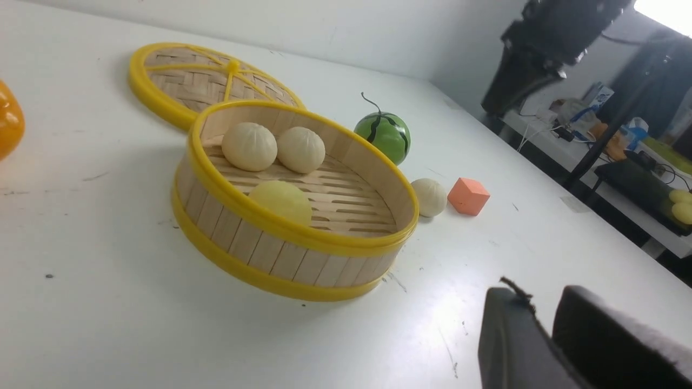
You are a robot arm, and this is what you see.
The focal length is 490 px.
I want to know how far the spot at pixel [282, 127] is from the spot at pixel [476, 285]. (Unit: inches) Leave out the unit.
10.6
I want to know how far the spot at pixel [218, 117] is from the spot at pixel [353, 332]. (Unit: inches) Leave out the unit.
9.1
I want to know how far the spot at pixel [317, 45] is from the spot at pixel [526, 73]. (Unit: inches) Leave out the unit.
20.8
